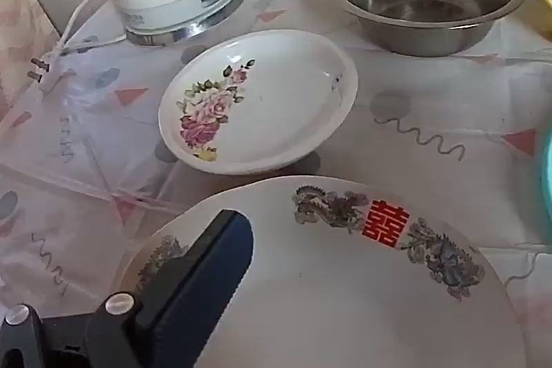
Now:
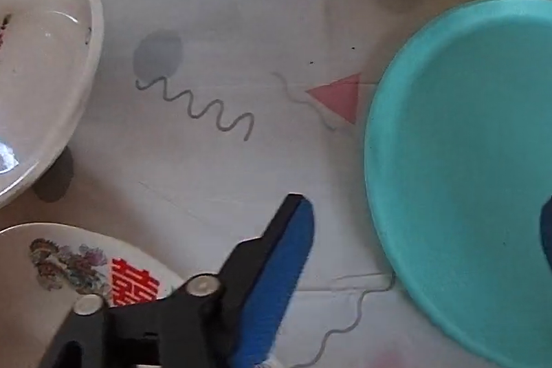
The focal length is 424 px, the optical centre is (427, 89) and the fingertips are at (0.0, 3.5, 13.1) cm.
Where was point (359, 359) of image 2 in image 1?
[528, 299]
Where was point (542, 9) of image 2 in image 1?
out of view
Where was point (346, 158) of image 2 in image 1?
[528, 177]
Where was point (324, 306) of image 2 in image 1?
[509, 259]
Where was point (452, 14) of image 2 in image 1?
out of view
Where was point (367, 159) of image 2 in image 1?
[543, 174]
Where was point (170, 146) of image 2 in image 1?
[402, 159]
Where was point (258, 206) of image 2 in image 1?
[470, 199]
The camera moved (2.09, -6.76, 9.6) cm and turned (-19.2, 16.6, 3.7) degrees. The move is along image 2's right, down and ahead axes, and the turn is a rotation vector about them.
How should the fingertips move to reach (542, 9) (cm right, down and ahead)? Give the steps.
Same point in image 1: out of view, so can't triangulate
Estimated depth ≈ 24.4 cm
Right of the camera ≈ 6.9 cm
Down from the camera ≈ -4.8 cm
From the fingertips = (right, down, depth) - fingertips = (6.9, -4.8, 24.4) - (0.0, 3.5, 13.1) = (6.9, -8.3, 11.3) cm
Would closing now pinch that exact spot? no
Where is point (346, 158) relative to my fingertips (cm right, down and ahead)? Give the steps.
Same point in image 1: (528, 177)
Lens distortion: small
With the camera's turn undone = (528, 177) rotated by (19.2, -16.6, -3.7) degrees = (403, 30)
Disparity in y = 30 - 158 = -128 px
Pixels from centre = 30 - 89 = -59 px
Depth = (focal length × move down - pixels from centre × move ahead) / disparity = (424 × (-6.76) - (-59) × 9.6) / (-128) = (-2866.24 - (-566.4)) / (-128) = -2299.84 / (-128) = 18.0 cm
Right of the camera = (x - centre x) × depth / focal length = (346 - 427) × 18.0 / 424 = -3.4 cm
Down from the camera = (y - centre y) × depth / focal length = (158 - 89) × 18.0 / 424 = 2.9 cm
From the fingertips = (right, down, depth) - fingertips = (-3.4, 2.9, 18.0) - (0.0, 3.5, 13.1) = (-3.4, -0.6, 4.9) cm
Would closing now pinch that exact spot? no
